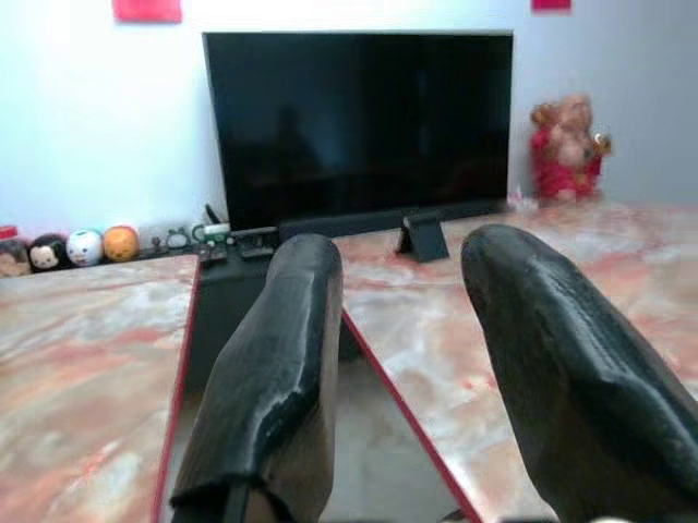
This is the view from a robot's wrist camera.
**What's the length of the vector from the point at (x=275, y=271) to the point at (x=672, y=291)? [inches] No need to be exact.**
26 in

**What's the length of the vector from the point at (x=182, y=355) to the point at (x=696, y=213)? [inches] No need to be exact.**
42 in

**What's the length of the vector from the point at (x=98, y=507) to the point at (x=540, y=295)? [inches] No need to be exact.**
14 in

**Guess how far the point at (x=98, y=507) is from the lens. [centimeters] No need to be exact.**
31 cm

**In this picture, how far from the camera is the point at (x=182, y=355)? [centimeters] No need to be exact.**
51 cm

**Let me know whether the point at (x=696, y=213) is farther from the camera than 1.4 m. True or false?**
false

